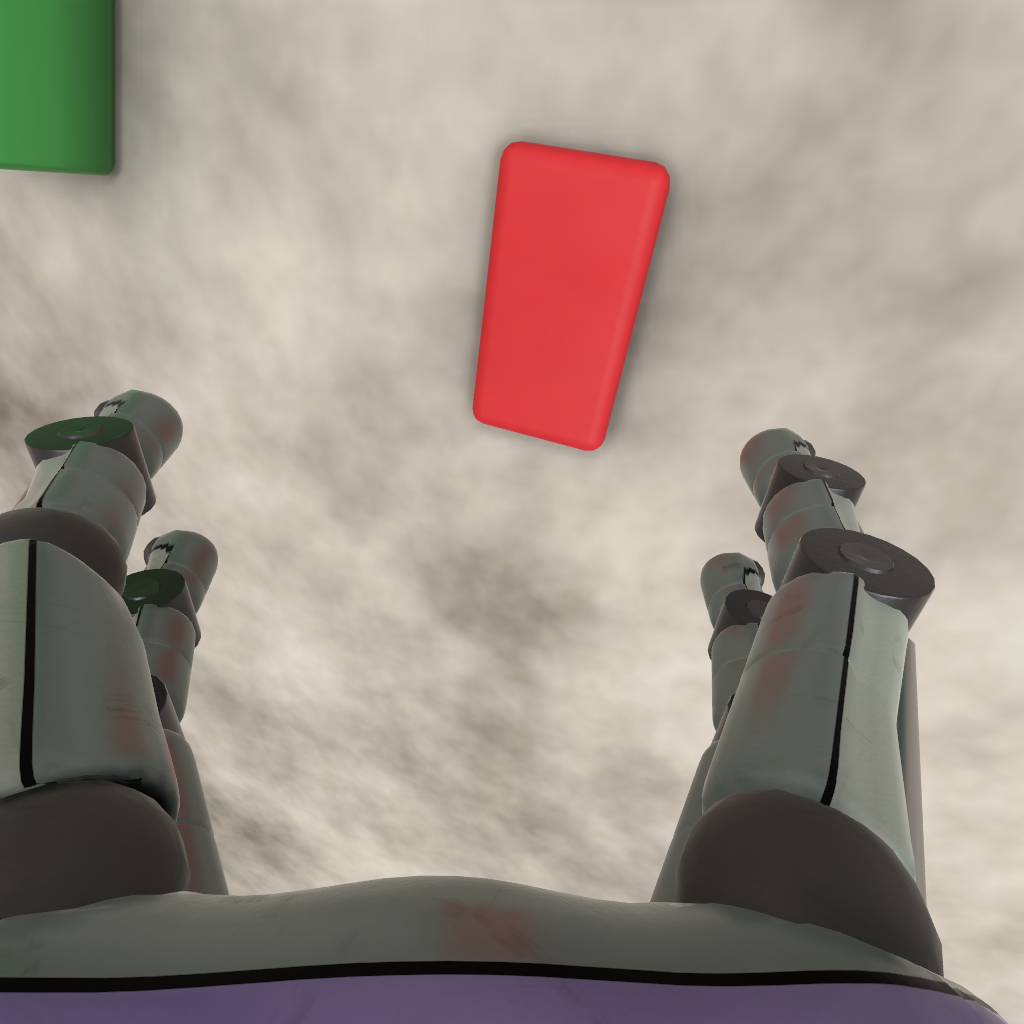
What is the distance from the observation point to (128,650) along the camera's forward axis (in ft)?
0.19

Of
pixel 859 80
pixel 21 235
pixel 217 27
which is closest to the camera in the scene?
pixel 859 80

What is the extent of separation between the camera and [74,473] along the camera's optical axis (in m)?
0.08

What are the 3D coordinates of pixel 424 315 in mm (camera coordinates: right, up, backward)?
(-51, 114, -307)

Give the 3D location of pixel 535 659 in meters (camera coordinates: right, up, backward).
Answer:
(0.018, -0.114, -0.409)

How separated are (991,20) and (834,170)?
5.9 centimetres

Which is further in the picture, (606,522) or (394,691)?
(394,691)

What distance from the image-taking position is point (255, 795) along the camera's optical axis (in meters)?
0.67

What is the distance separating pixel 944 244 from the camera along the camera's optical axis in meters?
0.22

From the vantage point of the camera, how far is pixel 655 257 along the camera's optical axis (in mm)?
257

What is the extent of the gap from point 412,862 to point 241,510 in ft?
1.55

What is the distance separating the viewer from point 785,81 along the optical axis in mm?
214

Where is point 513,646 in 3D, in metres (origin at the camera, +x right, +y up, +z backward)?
(0.001, -0.104, -0.410)

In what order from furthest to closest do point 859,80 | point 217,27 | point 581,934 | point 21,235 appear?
point 21,235, point 217,27, point 859,80, point 581,934

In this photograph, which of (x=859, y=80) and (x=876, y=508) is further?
(x=876, y=508)

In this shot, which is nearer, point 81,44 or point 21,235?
point 81,44

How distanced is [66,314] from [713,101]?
17.59 inches

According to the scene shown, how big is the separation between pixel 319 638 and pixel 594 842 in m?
0.32

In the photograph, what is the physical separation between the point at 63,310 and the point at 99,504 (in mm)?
435

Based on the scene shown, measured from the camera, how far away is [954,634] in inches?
11.80

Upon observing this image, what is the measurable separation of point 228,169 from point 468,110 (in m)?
0.15

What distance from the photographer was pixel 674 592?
34.3 cm

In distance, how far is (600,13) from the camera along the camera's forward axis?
0.728ft
